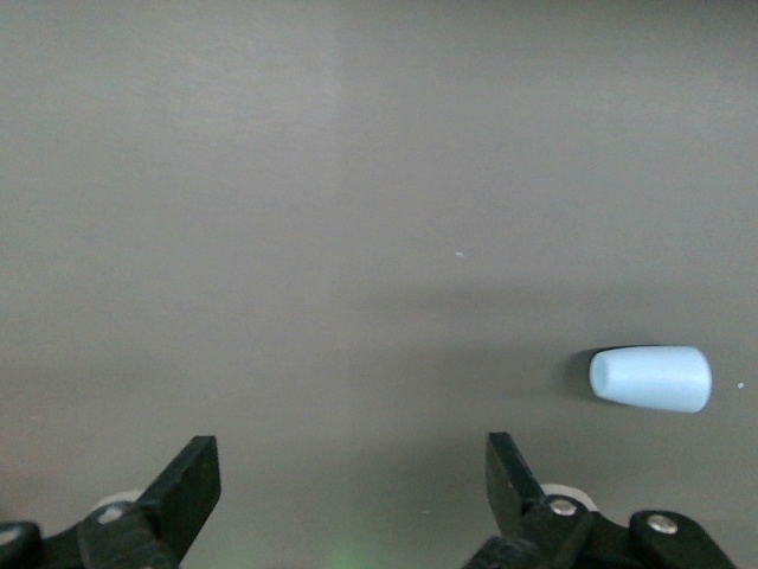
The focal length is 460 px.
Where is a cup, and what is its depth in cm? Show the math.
Position in the image: (651, 379)
Edge pixels: (650, 346), (650, 407)
Apparent span = 407 - 346 = 61 px
True span ≈ 6.9 cm
Distance from the camera = focal length · true span / apparent span = 460 · 6.9 / 61 = 52.0 cm
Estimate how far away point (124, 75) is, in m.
0.46
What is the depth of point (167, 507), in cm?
11.7
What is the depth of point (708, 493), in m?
0.62
